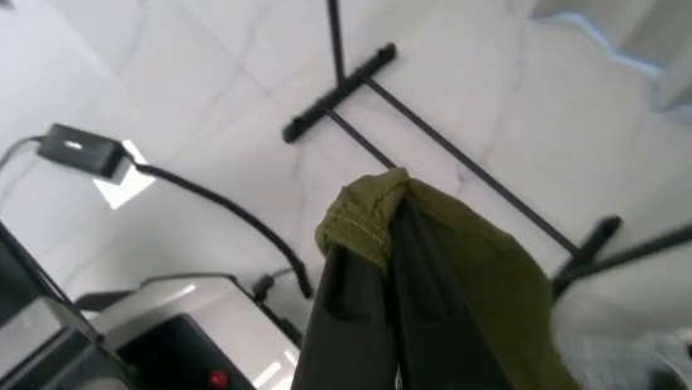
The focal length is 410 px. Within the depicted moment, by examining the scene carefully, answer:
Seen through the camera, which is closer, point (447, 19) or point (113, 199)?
point (113, 199)

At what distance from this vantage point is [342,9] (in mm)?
1247

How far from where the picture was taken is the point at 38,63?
1.22 metres

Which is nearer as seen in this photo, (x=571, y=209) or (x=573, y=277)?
(x=573, y=277)

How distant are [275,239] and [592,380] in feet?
2.32

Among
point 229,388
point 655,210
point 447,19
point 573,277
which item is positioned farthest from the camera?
point 447,19

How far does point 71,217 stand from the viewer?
3.373ft

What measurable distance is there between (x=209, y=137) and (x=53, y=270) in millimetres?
503

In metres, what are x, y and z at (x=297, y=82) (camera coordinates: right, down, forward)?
(-0.136, -0.315, 1.157)

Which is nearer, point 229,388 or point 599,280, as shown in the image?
point 229,388

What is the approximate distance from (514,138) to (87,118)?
1168mm

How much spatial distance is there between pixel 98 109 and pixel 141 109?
0.13 m

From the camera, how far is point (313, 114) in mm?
1075

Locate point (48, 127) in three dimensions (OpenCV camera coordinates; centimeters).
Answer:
(-84.3, -19.2, 113.7)

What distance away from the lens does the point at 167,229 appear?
3.300 feet

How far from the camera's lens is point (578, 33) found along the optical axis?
1.17 metres

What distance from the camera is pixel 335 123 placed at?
110.0cm

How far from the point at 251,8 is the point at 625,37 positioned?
1060 millimetres

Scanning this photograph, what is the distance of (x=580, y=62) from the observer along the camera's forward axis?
113.3cm

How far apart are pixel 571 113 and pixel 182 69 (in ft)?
3.57

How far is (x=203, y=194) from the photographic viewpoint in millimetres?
1036

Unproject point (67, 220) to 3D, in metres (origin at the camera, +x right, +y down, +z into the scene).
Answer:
(-0.714, 0.066, 1.024)

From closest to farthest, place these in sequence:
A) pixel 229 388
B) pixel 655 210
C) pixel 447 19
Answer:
pixel 229 388 < pixel 655 210 < pixel 447 19
